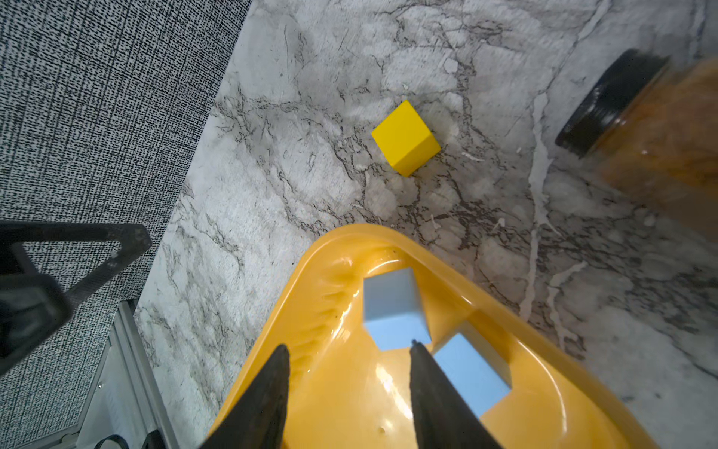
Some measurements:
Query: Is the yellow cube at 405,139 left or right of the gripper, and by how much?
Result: 1.4 inches to the right
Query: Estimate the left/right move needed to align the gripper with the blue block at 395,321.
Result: 0.9 inches to the right
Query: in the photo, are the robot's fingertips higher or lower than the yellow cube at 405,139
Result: lower
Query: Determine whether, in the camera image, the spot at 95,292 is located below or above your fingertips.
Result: above
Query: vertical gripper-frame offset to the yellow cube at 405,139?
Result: 2.3 inches up
